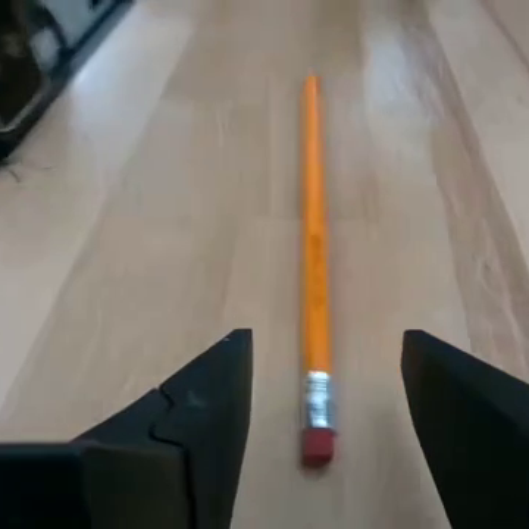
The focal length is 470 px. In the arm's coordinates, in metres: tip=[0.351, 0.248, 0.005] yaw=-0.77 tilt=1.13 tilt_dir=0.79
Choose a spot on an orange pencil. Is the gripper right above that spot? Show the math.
Orange pencil: pixel (316, 340)
Where the gripper would land: (322, 375)
Offset right in the image ≈ -0.001 m
Offset up in the image ≈ 0.011 m
Image right, in the arm's axes = (cos(yaw), sin(yaw)) = (cos(-0.77), sin(-0.77)) = (0.718, -0.696)
Image up, in the arm's axes = (-sin(yaw), cos(yaw)) = (0.696, 0.718)
Move = offset right × image right + offset up × image up = -0.001 × (0.718, -0.696) + 0.011 × (0.696, 0.718) = (0.007, 0.009) m
Goal = tip + move = (0.351, 0.248) + (0.007, 0.009) = (0.358, 0.257) m
Length of the move = √(0.007² + 0.009²) = 0.011 m
Lined up (within 0.02 m)? 0.011 < 0.02, so yes
